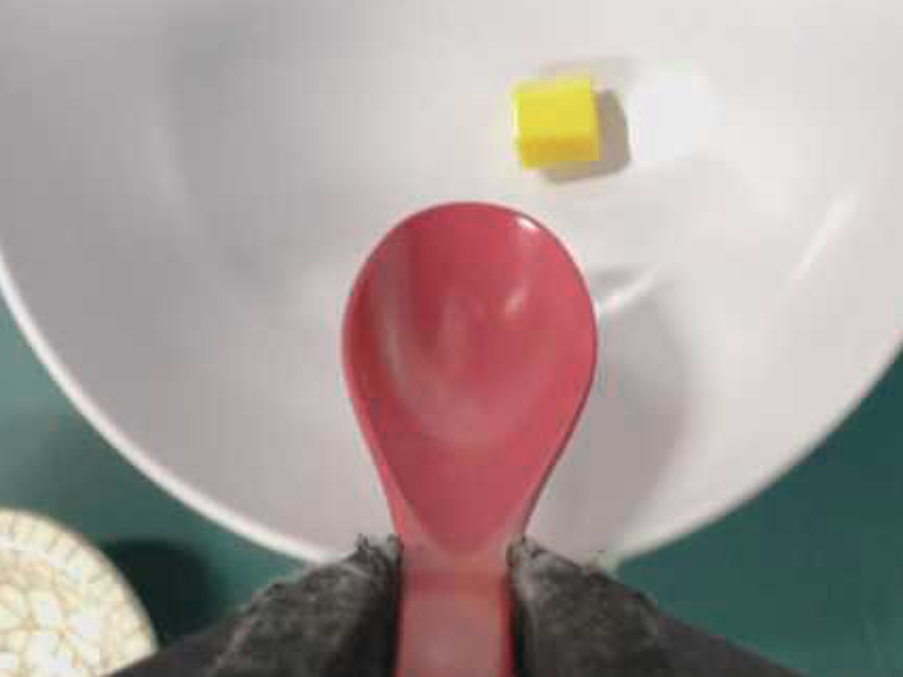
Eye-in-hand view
Q1. Which sits in front relative to the camera, the spoon or the block?
A1. the spoon

Q2. The block width, in cm?
A2. about 1.4cm

Q3. distance camera the bowl
Give it in cm.
A3. about 22.8cm

Q4. How far is it from the bowl seen at (153, 246) over to the spoon seen at (468, 392), in cm?
A4. about 6.6cm

